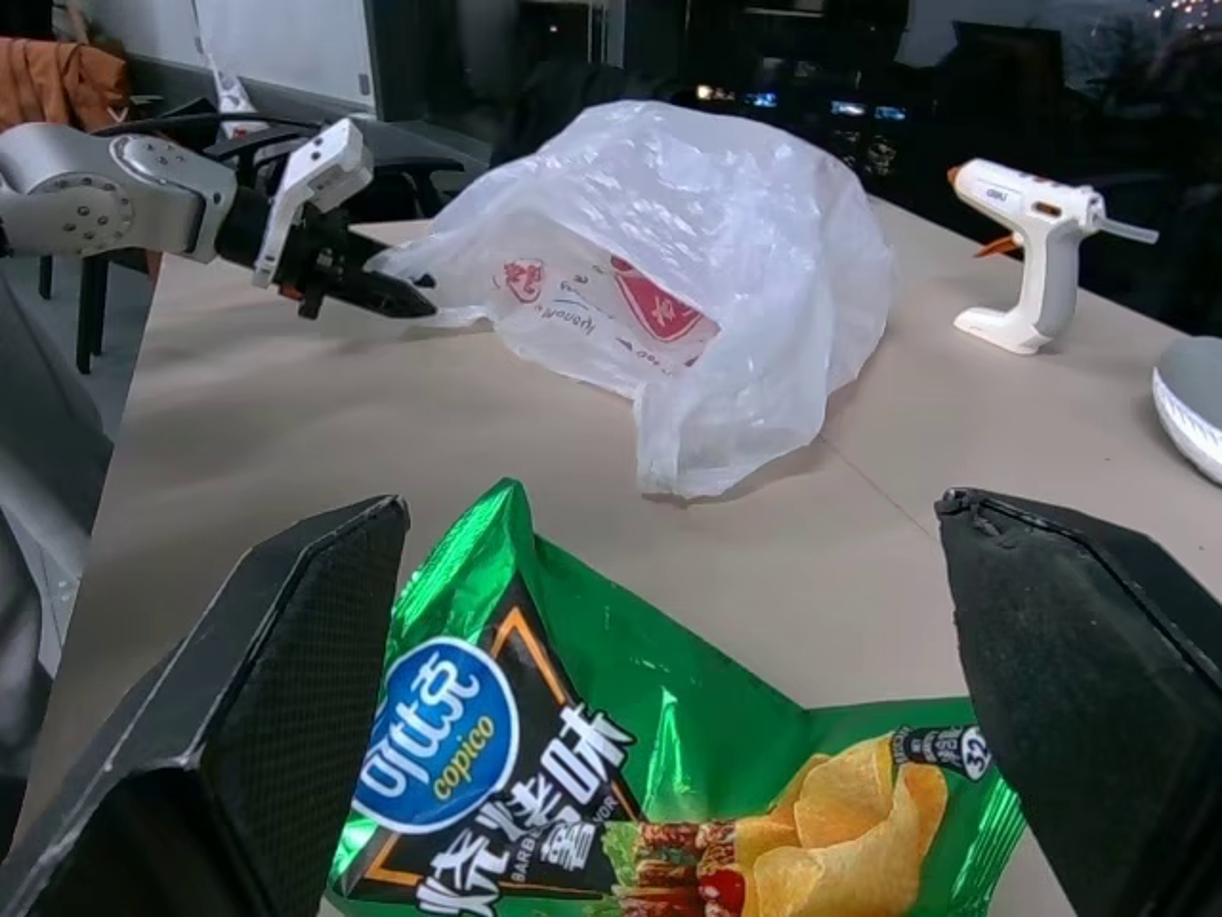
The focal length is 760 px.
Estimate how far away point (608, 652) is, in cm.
21.3
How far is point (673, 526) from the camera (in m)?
0.374
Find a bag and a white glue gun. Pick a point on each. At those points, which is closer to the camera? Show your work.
Bag: pixel (690, 262), depth ≈ 42.9 cm
White glue gun: pixel (1051, 214), depth ≈ 50.6 cm
Depths: 42.9 < 50.6
Closer: bag
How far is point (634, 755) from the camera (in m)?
0.194
